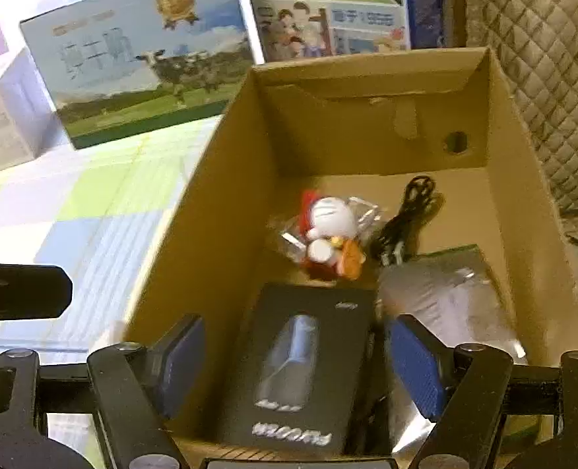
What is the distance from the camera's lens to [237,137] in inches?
15.12

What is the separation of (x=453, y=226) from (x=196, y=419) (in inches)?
10.22

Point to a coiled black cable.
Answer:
(408, 212)

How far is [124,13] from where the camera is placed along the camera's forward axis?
19.93 inches

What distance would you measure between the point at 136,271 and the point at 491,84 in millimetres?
355

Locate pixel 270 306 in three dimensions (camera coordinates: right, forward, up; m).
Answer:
(-0.013, 0.330, -0.049)

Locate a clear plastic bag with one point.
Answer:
[451,298]

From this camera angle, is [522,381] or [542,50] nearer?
[522,381]

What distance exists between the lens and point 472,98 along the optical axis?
0.396 metres

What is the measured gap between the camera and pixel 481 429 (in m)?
0.066

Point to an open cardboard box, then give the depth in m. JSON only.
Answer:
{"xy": [201, 226], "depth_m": 0.315}

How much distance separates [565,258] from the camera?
0.205 m

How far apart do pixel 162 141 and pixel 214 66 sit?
0.376 ft

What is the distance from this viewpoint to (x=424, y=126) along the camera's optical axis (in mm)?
424

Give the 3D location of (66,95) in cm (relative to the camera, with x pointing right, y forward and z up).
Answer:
(-28.7, 57.2, 17.5)

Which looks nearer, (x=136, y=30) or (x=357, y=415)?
(x=357, y=415)

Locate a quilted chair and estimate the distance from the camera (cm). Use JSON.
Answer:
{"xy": [576, 47], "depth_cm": 55.4}

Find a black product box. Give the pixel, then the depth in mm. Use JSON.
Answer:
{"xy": [299, 371], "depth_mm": 289}

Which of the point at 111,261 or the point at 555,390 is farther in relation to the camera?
the point at 111,261

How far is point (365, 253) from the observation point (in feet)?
1.288

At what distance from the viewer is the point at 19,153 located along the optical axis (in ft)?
2.058

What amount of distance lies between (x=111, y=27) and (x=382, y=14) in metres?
0.311
